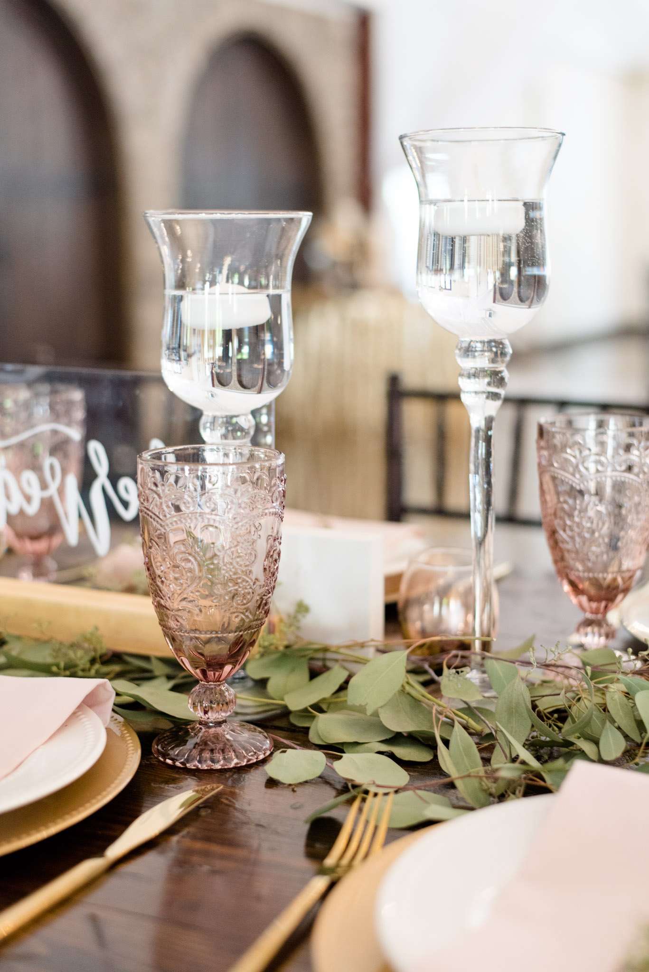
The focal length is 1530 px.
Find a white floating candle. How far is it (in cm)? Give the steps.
Pixel: (225, 308)
Endpoints: (181, 310), (269, 306)
Apparent size = √((269 − 181)² + (310 − 306)²) = 88 px
Actual size ≈ 5.7 cm
Depth = focal length × actual size ÷ apparent size = 1530 × 5.7 ÷ 88 = 99.1 cm
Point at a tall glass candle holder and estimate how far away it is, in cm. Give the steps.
Pixel: (483, 280)
Endpoints: (479, 665), (483, 128)
Apparent size = √((483 − 479)² + (665 − 128)²) = 537 px
Actual size ≈ 32.4 cm
Depth = focal length × actual size ÷ apparent size = 1530 × 32.4 ÷ 537 = 92.3 cm
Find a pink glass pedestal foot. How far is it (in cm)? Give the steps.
Pixel: (212, 745)
Endpoints: (153, 747), (271, 743)
Apparent size = √((271 − 153)² + (747 − 743)²) = 118 px
Actual size ≈ 6.7 cm
Depth = focal length × actual size ÷ apparent size = 1530 × 6.7 ÷ 118 = 86.9 cm
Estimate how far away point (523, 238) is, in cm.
91.8
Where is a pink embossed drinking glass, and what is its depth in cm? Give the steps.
Pixel: (210, 581)
Endpoints: (210, 447), (213, 768)
Apparent size = √((213 − 210)² + (768 − 447)²) = 321 px
Actual size ≈ 18.0 cm
Depth = focal length × actual size ÷ apparent size = 1530 × 18.0 ÷ 321 = 85.8 cm
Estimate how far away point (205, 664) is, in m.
0.864
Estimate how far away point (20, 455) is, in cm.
114.1
